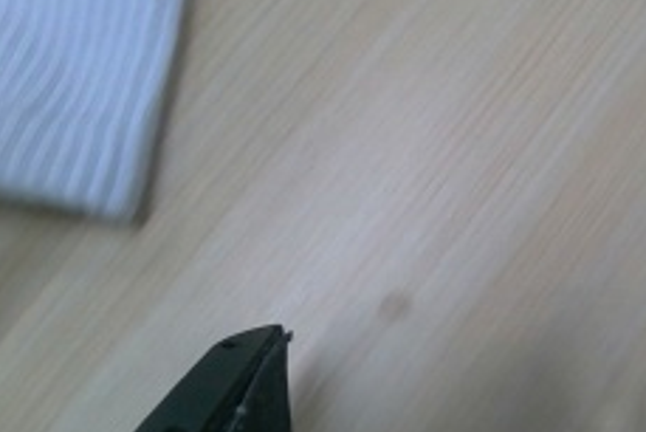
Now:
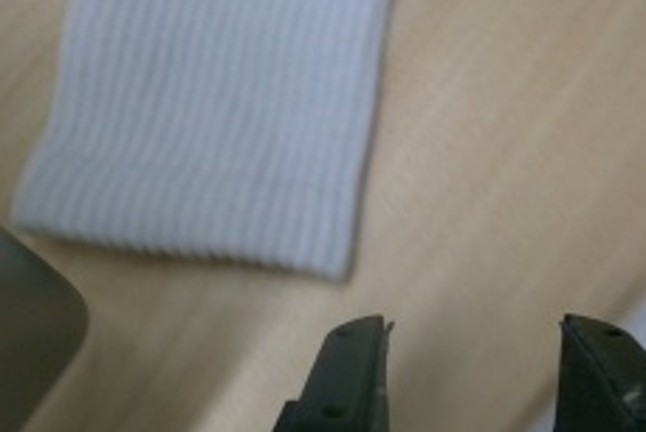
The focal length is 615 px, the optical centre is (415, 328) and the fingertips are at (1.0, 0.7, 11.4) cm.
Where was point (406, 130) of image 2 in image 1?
[208, 61]
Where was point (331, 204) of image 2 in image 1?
[115, 136]
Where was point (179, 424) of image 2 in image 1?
out of view
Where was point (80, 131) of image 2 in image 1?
out of view
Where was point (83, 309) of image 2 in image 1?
out of view
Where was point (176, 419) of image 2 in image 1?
out of view
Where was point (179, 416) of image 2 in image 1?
out of view
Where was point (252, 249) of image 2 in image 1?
[12, 185]
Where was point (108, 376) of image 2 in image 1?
out of view
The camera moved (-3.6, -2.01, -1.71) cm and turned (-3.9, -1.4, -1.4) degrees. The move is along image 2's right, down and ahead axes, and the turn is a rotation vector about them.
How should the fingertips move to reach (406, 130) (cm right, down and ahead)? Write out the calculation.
In image 1: (208, 61)
Lens distortion: small
Without the rotation = (208, 61) rotated by (3.9, 1.4, 1.4) degrees = (225, 7)
Parallax in x = 225 - 406 = -181 px
Pixels from centre = 225 - 415 = -190 px
Depth = (focal length * move right - pixels from centre * move ahead) / parallax = (615 * (-3.6) - (-190) * (-1.71)) / (-181) = (-2214 - 324.9) / (-181) = -2538.9 / (-181) = 14.0 cm
Right of the camera = (x - centre x) * depth / focal length = (406 - 415) * 14.0 / 615 = -0.2 cm
Down from the camera = (y - centre y) * depth / focal length = (130 - 328) * 14.0 / 615 = -4.5 cm
Offset = (right, down, depth) - fingertips = (-0.2, -4.5, 14.0) - (1.0, 0.7, 11.4) = (-1.2, -5.2, 2.6) cm
If I closed now, would that point be between the fingertips? no
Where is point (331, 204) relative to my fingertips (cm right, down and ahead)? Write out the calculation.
In image 1: (115, 136)
Lens distortion: small
Without the rotation = (115, 136) rotated by (3.9, 1.4, 1.4) degrees = (132, 84)
Parallax in x = 132 - 331 = -199 px
Pixels from centre = 132 - 415 = -283 px
Depth = (focal length * move right - pixels from centre * move ahead) / parallax = (615 * (-3.6) - (-283) * (-1.71)) / (-199) = (-2214 - 483.93) / (-199) = -2697.93 / (-199) = 13.6 cm
Right of the camera = (x - centre x) * depth / focal length = (331 - 415) * 13.6 / 615 = -1.9 cm
Down from the camera = (y - centre y) * depth / focal length = (204 - 328) * 13.6 / 615 = -2.7 cm
Offset = (right, down, depth) - fingertips = (-1.9, -2.7, 13.6) - (1.0, 0.7, 11.4) = (-2.9, -3.4, 2.2) cm
If I closed now, would that point be between the fingertips? no
